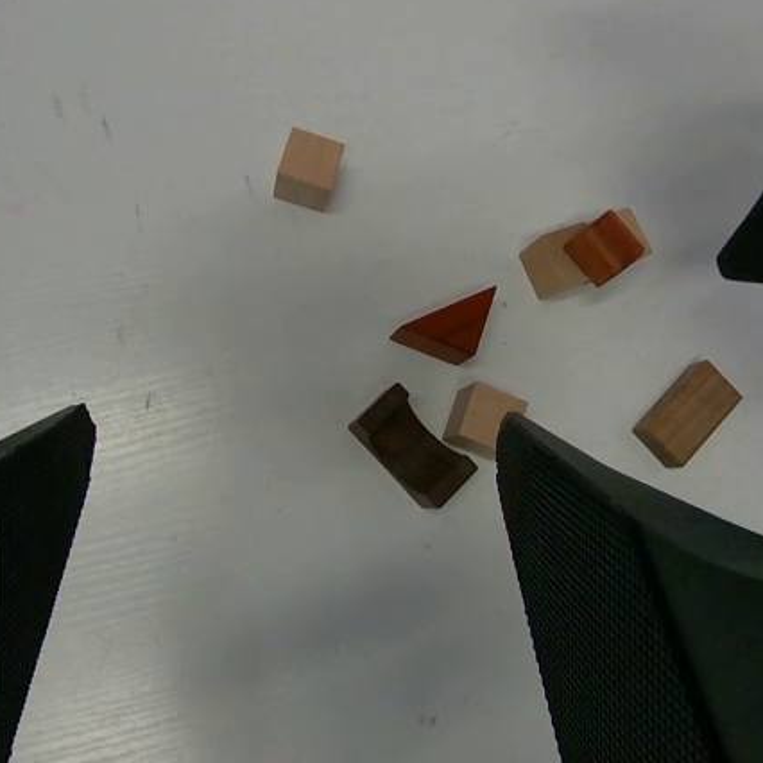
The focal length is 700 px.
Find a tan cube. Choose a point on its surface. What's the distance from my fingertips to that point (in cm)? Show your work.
Where the fingertips would meet: at (290, 421), depth: about 14.9 cm
Tan cube: at (482, 405), depth: about 35.9 cm
Ahead = object depth - fingertip depth = 35.9 - 14.9 = 21.0 cm
Right of the fingertips: about 9.0 cm
Down from the fingertips: about 1.7 cm
Straight-line distance = sqrt(ahead^2 + right^2 + down^2) = sqrt(21.0^2 + 9.0^2 + 1.7^2) = 22.9 cm
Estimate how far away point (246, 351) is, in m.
0.378
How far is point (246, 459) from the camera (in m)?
0.365
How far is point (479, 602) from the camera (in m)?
0.364
